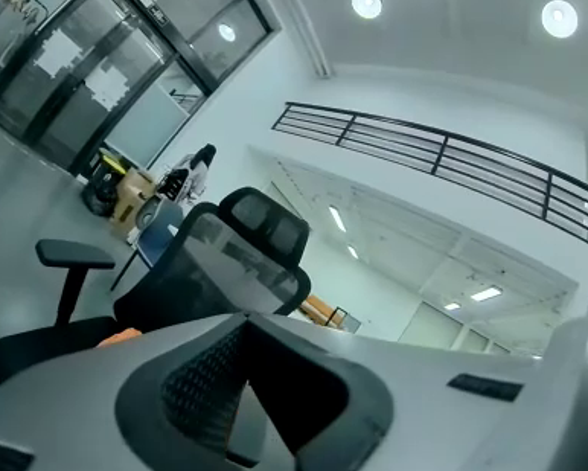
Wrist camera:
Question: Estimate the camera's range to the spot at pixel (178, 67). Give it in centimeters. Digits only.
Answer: 260.6

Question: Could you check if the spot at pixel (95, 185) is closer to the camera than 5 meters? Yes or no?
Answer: yes

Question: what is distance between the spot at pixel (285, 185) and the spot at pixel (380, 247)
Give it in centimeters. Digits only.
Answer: 260.5

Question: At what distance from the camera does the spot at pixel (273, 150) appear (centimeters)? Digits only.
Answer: 367.4

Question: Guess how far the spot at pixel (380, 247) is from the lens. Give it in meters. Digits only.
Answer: 5.281

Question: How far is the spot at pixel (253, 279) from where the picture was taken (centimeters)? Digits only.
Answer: 75.6

